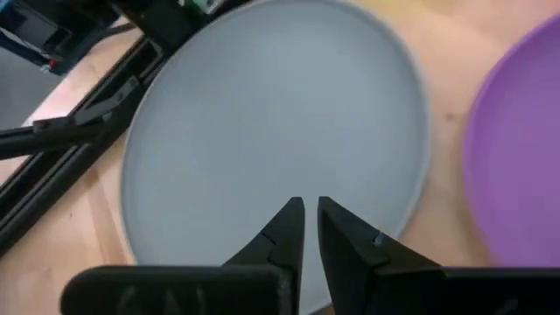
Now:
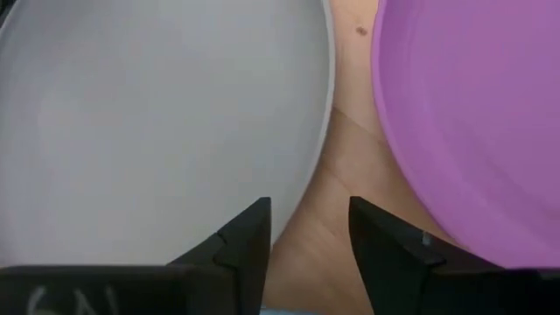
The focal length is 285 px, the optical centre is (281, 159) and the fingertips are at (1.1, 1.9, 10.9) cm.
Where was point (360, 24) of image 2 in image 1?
[451, 110]
